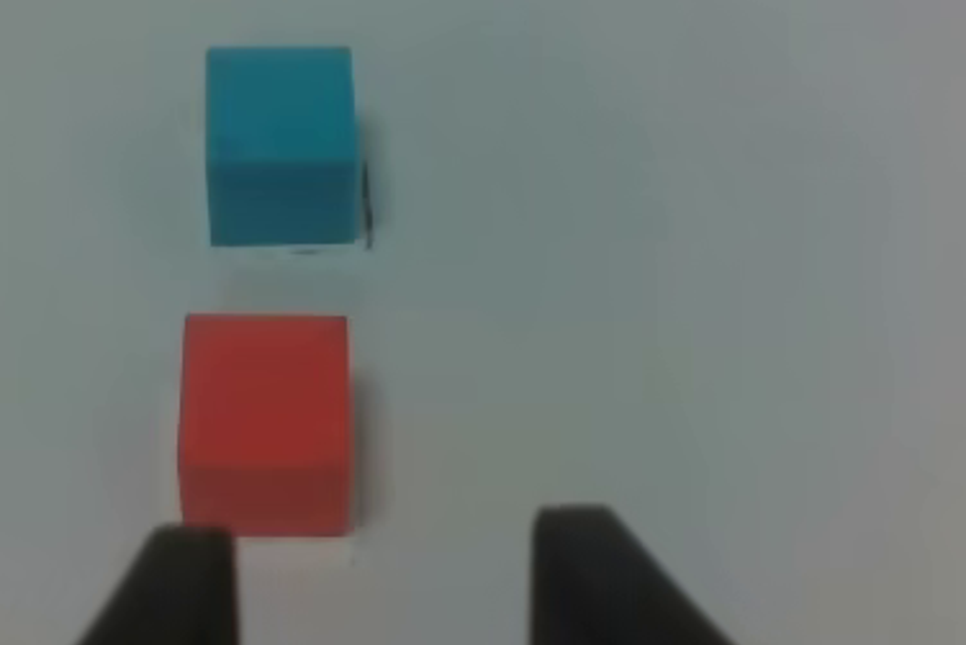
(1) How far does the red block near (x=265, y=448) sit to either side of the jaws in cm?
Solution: To be in line with the red block near (x=265, y=448), the fingertips should slide 0.8 cm left.
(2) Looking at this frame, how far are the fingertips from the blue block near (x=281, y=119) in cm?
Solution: The blue block near (x=281, y=119) lies roughly 30.4 cm from the fingertips.
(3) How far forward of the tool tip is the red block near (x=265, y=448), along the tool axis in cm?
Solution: The approach-axis offset between the TCP and the red block near (x=265, y=448) is 21.1 cm.
